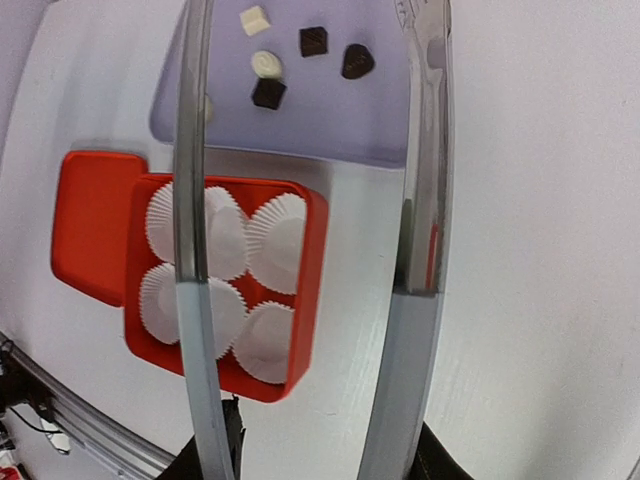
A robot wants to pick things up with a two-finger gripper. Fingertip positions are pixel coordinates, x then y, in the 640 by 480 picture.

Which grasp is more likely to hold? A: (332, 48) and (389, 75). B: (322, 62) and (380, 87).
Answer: A

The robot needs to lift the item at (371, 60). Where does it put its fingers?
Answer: [[329, 59], [386, 71]]

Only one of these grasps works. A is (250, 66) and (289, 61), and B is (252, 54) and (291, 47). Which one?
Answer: A

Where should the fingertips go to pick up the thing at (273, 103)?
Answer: [[268, 46], [268, 118]]

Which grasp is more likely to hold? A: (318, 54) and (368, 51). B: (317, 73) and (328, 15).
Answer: B

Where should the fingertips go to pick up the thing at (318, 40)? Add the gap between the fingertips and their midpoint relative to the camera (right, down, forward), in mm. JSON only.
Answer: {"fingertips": [[291, 47], [339, 42]], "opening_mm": 49, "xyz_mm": [2, -193, 302]}

